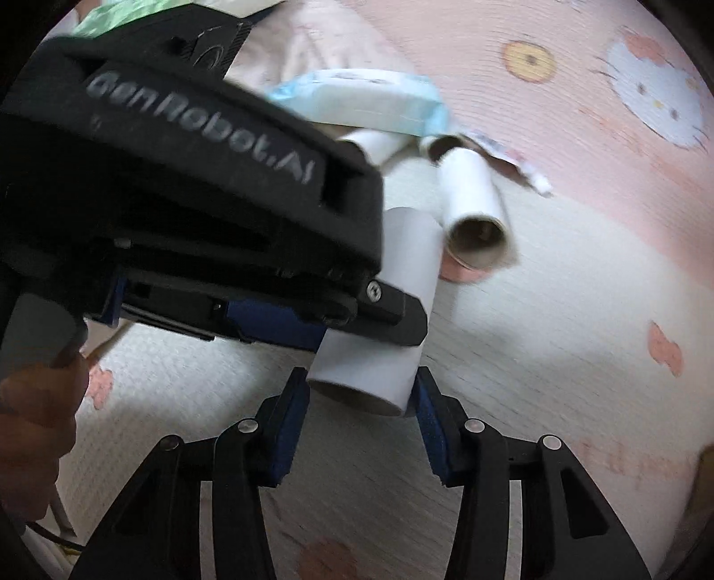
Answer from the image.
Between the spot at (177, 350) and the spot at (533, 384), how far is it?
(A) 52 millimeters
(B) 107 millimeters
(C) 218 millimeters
C

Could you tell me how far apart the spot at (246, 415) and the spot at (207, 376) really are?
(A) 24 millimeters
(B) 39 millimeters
B

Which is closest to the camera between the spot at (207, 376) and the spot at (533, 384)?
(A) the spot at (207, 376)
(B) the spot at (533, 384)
B

